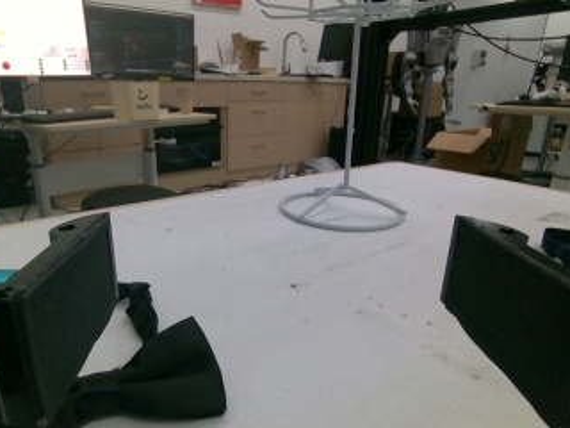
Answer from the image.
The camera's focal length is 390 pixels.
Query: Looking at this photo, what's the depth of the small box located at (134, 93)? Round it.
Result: The camera is 145cm from the small box located at (134, 93).
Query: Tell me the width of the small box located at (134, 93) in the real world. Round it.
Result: 18cm or so.
